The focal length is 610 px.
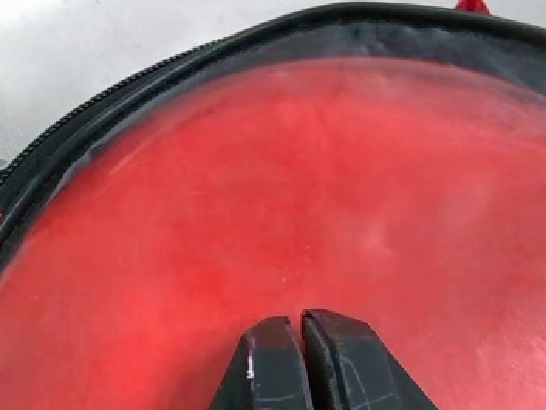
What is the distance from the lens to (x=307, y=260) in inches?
4.68

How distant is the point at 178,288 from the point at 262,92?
0.053 m

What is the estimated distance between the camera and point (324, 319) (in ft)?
0.302

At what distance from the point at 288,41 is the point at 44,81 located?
71 mm

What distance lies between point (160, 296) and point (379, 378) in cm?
5.0

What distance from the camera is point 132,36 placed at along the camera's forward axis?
187 millimetres

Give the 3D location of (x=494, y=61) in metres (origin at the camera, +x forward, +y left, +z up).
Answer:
(0.156, -0.054, 0.035)

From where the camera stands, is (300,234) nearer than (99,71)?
Yes

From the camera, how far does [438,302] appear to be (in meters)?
0.117

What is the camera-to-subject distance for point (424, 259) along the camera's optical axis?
12.2cm

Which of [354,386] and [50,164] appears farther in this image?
[50,164]

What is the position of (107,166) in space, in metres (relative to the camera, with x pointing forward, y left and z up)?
(0.123, 0.034, 0.008)

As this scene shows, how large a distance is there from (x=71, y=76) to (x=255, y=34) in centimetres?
6.0

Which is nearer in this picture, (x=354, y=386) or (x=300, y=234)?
(x=354, y=386)

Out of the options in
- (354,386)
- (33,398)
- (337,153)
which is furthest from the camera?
(337,153)

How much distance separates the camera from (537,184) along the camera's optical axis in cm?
13.7

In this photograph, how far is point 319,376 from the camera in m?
0.078

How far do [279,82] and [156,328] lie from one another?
0.067 meters

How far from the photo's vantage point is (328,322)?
3.58 inches

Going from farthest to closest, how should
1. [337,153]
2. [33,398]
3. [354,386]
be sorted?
[337,153] > [33,398] > [354,386]

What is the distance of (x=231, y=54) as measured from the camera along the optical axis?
0.467ft

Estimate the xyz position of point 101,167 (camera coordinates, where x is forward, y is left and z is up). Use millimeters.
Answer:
(123, 35, 7)

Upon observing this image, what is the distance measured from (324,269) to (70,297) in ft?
0.156
